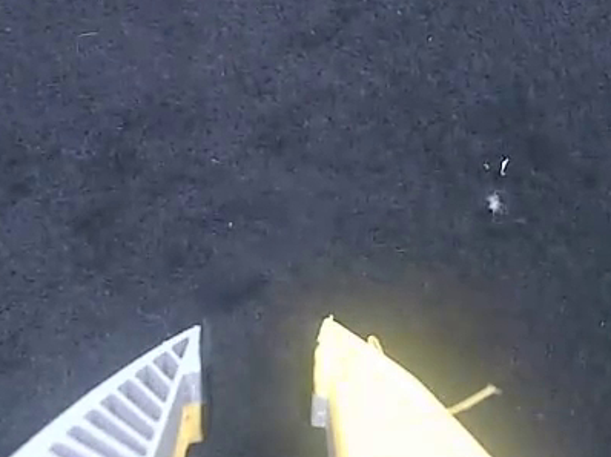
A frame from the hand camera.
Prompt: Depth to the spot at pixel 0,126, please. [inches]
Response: It's roughly 7.6 inches from the lens.

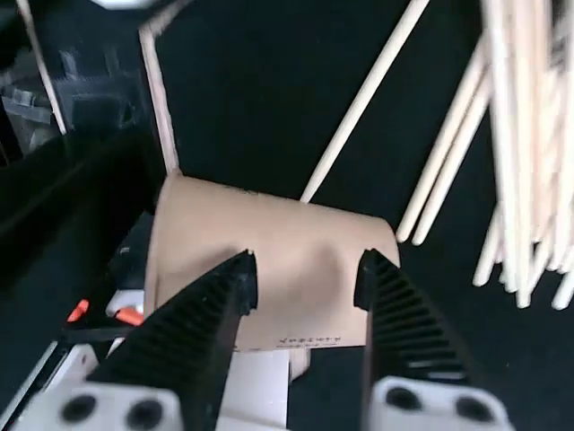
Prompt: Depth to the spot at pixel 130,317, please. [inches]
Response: It's roughly 7.7 inches from the lens.

